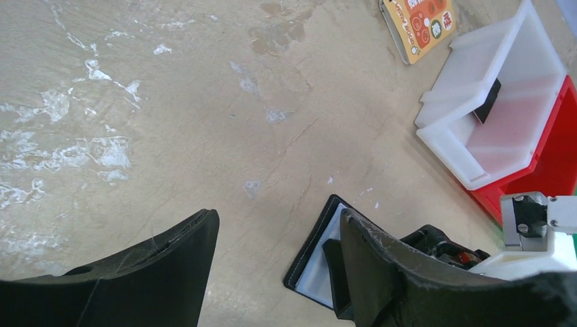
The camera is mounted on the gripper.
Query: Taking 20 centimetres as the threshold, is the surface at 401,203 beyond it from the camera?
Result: yes
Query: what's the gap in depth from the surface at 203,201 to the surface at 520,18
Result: Depth difference is 6.1 centimetres.
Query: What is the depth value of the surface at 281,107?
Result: 27.3 centimetres from the camera.
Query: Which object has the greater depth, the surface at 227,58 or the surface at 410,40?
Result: The surface at 410,40 lies farther out.
